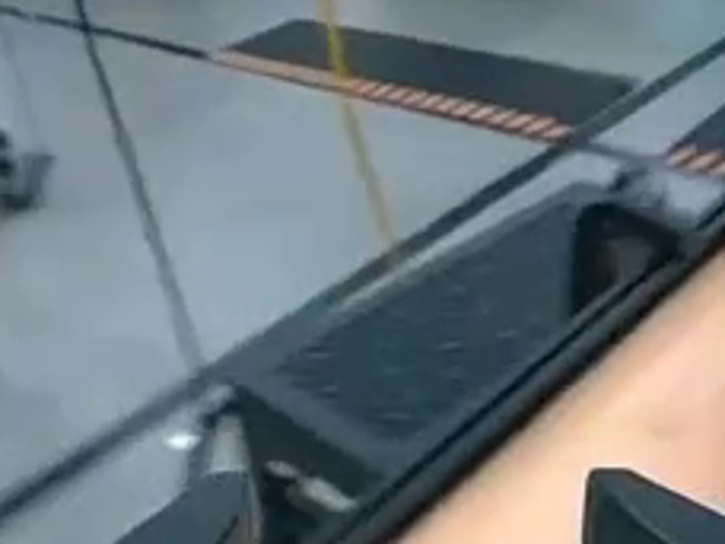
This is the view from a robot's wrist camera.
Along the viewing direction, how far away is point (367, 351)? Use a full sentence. Seen from the camera, point (367, 351) lies at a depth of 109.7 cm.
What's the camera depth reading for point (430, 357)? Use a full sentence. The distance from the camera to point (430, 357) is 107.4 cm.
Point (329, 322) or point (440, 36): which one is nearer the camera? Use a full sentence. Between point (329, 322) and point (440, 36), the one more in the foreground is point (329, 322).
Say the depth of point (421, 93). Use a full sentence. From the viewpoint of this photo, point (421, 93) is 335.0 cm away.
